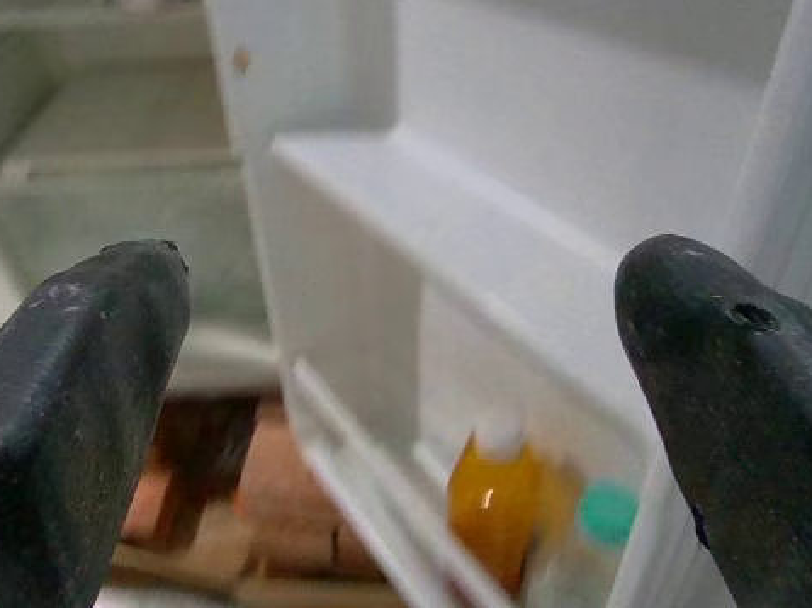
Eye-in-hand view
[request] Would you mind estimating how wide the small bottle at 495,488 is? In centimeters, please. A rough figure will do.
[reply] 6 cm
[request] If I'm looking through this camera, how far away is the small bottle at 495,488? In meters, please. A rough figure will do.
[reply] 0.40 m
